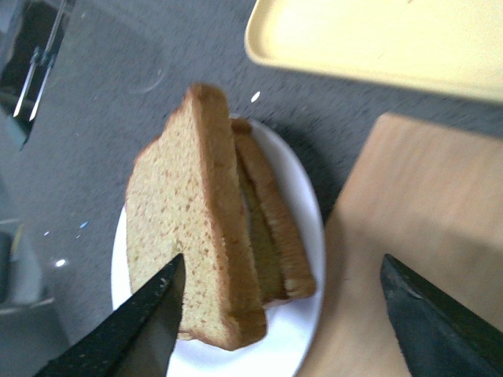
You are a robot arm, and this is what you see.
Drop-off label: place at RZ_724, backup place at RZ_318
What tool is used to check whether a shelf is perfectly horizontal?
A spirit level.
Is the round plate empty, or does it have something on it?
It has bread on it.
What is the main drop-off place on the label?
The main drop-off place is RZ_724.
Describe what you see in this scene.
Slices of bread are on a round white plate, which rests on a dark speckled surface. A wooden board is on the right and part of a pale yellow item shows at the top. Two dark gripper fingers reach in from the bottom edge.
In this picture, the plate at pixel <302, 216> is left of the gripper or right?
Right.
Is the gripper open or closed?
It's open.
